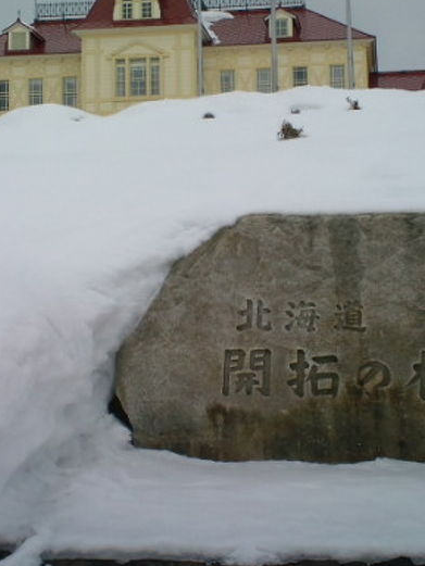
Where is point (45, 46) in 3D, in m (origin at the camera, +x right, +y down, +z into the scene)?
(-7.16, -10.14, 28.19)

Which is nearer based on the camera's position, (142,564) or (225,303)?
(142,564)

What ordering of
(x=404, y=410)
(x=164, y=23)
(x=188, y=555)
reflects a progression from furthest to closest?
(x=164, y=23) > (x=404, y=410) > (x=188, y=555)

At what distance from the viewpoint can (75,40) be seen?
28.3m

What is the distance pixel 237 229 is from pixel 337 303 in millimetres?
817

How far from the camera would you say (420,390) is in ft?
13.5

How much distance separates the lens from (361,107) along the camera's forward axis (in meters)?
8.69

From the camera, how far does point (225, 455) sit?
417 centimetres

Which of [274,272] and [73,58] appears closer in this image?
[274,272]

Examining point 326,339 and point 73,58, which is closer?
point 326,339

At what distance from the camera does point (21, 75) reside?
91.6 ft

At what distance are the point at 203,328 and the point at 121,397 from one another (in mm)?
677

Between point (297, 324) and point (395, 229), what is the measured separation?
89cm

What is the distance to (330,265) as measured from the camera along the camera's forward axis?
435 centimetres

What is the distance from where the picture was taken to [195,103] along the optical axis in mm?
9261

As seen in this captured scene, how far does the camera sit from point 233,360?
4272 mm

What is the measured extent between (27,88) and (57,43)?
7.76 feet

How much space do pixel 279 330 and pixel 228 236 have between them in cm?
72

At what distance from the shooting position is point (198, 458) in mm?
4181

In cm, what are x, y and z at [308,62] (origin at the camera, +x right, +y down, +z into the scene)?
(382, -881, 2644)

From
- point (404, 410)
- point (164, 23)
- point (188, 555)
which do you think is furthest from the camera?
point (164, 23)

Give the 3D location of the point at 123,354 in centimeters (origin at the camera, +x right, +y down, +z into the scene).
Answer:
(-57, 46, 431)

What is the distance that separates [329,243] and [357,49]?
23782 mm
